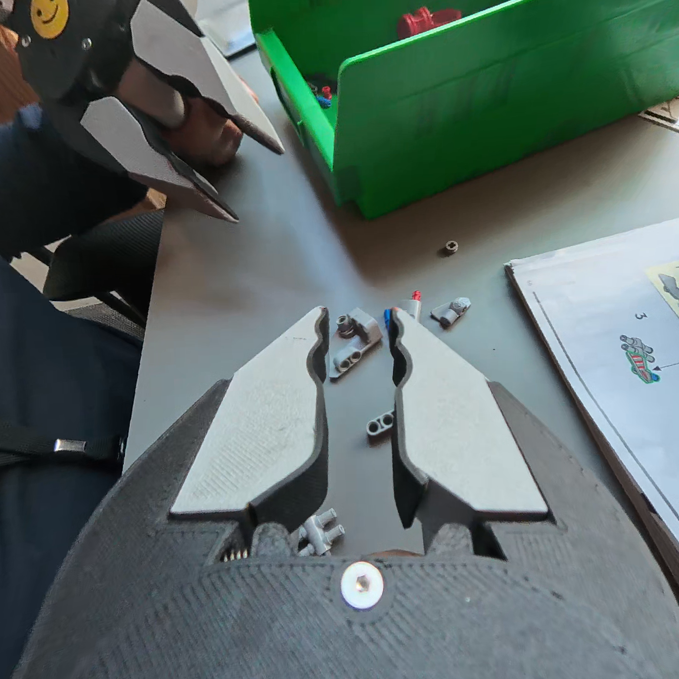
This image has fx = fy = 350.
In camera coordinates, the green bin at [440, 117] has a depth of nineteen centimetres.
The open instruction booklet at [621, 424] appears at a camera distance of fifteen centimetres.
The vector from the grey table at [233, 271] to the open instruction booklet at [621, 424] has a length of twenty-four centimetres.
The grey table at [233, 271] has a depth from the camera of twenty-five centimetres.
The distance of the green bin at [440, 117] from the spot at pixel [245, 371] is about seventeen centimetres.
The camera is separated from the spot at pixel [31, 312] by twenty-six centimetres.
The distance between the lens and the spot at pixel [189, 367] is twenty-two centimetres.
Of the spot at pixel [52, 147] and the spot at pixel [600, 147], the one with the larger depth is the spot at pixel [52, 147].
